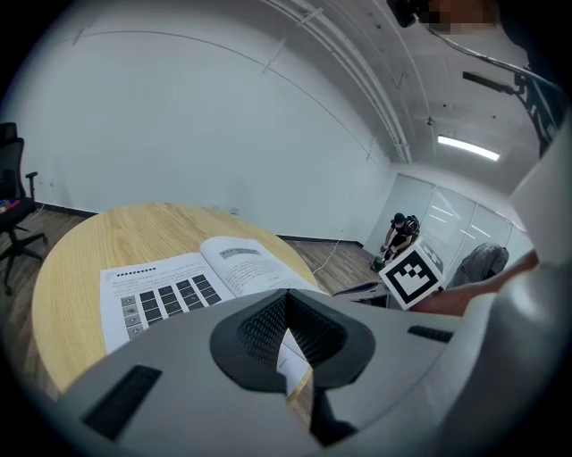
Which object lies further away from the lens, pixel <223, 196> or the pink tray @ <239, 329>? I can't spot any pink tray.
